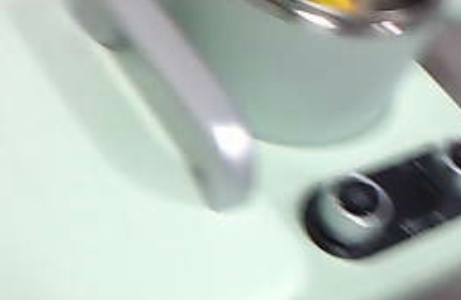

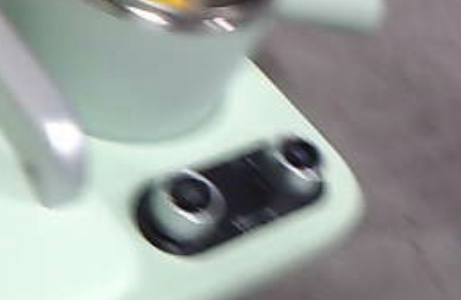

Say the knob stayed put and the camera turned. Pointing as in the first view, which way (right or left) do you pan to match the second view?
Right
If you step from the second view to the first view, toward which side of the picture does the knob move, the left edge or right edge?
Right edge
